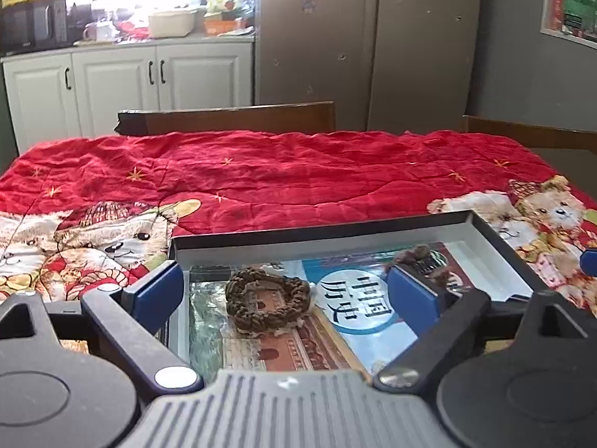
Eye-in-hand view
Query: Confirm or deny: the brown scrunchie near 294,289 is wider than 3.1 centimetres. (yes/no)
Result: yes
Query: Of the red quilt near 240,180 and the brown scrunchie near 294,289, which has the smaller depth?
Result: the brown scrunchie
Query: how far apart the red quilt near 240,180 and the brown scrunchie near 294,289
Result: 23.3 centimetres
